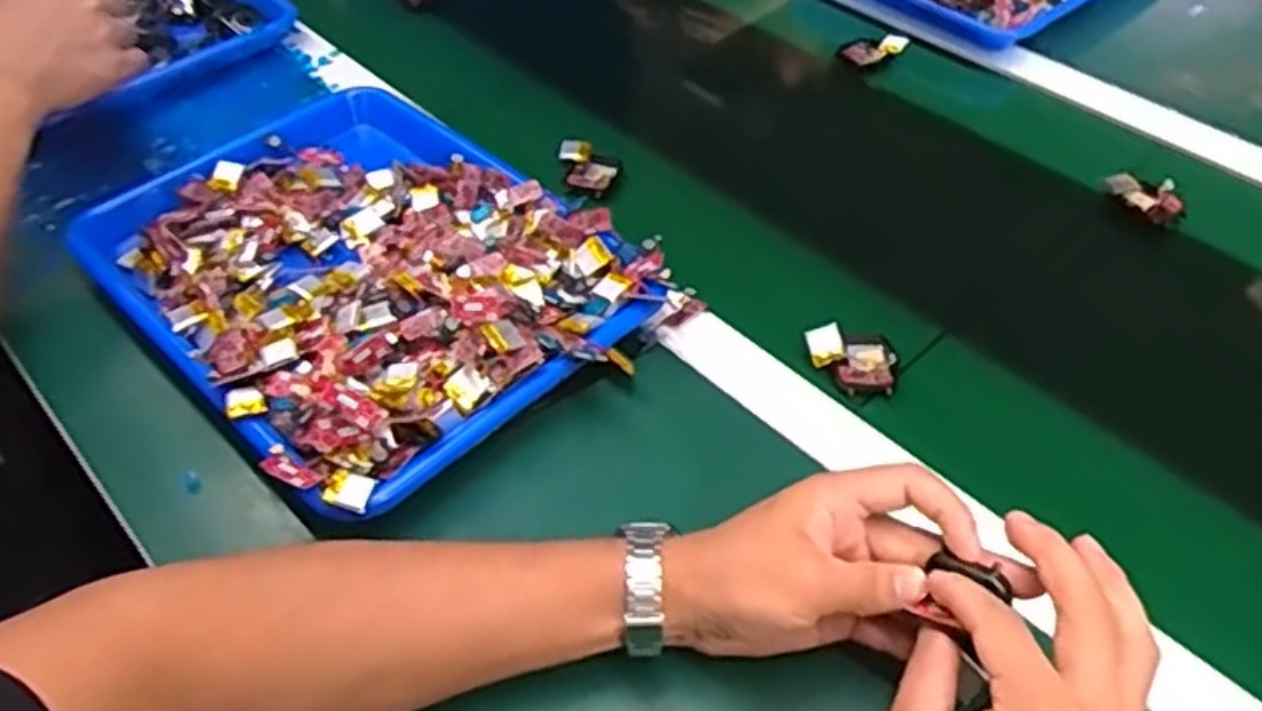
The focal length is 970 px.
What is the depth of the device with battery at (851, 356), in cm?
57.5
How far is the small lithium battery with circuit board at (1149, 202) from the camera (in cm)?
68.9
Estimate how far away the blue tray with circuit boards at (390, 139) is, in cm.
61.1
